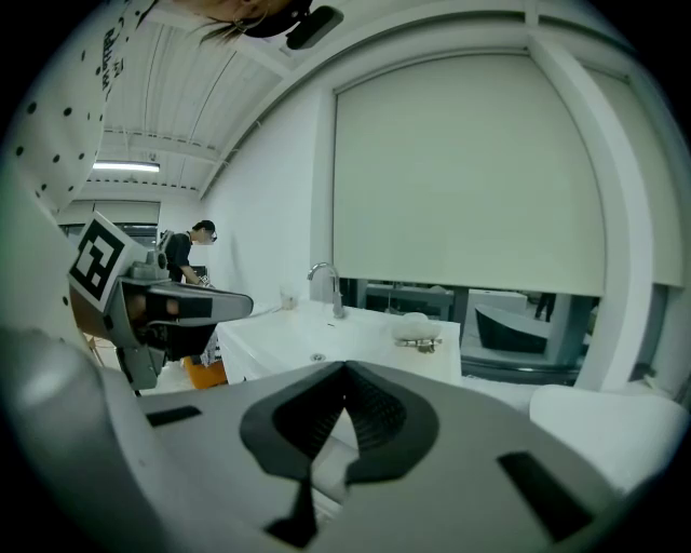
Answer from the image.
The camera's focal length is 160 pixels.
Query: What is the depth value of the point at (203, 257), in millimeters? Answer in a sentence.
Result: The estimated depth of the point at (203, 257) from the camera is 2819 millimeters.
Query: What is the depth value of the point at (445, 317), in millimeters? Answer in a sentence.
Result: The estimated depth of the point at (445, 317) from the camera is 1163 millimeters.
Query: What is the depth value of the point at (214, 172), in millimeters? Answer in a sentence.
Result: The estimated depth of the point at (214, 172) from the camera is 2103 millimeters.
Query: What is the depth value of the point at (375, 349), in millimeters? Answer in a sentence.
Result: The estimated depth of the point at (375, 349) from the camera is 513 millimeters.
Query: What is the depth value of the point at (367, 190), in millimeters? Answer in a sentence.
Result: The estimated depth of the point at (367, 190) from the camera is 885 millimeters.
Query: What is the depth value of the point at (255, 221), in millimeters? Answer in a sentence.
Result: The estimated depth of the point at (255, 221) from the camera is 1306 millimeters.
